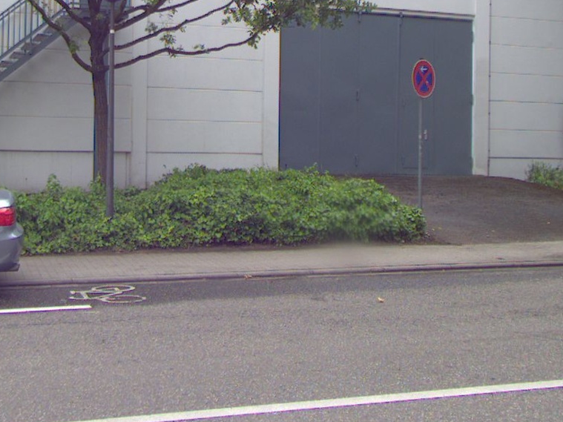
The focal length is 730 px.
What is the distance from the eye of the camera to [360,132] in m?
19.8

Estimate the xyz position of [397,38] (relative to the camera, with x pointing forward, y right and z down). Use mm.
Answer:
(20001, 3043, -4450)

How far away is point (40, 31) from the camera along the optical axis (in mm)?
15002

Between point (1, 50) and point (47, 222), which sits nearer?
point (47, 222)

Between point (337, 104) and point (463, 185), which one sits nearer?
point (463, 185)

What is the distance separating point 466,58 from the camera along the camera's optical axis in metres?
20.9

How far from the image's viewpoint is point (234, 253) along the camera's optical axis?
9794mm

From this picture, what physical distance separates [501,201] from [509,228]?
2555 millimetres

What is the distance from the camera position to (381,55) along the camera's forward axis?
64.9 ft

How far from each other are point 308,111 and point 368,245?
28.3 feet

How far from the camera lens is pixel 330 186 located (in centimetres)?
1200

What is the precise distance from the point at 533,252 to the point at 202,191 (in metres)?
4.76

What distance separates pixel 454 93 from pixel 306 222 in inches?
435

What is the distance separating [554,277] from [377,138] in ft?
36.2

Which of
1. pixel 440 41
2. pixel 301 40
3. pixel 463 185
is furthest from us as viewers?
pixel 440 41

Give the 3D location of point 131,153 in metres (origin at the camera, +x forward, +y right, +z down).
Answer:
(17.06, -3.56, -1.29)

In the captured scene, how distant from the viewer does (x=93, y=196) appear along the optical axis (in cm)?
1143

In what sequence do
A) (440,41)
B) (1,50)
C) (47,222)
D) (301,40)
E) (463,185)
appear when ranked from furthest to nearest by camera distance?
1. (440,41)
2. (301,40)
3. (463,185)
4. (1,50)
5. (47,222)

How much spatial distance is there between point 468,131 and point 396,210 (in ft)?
31.3

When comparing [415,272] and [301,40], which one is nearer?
[415,272]

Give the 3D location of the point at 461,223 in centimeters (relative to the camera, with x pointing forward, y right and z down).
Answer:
(1322, 300, 17)

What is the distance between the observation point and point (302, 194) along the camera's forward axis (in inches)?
465

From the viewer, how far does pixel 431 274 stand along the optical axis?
365 inches
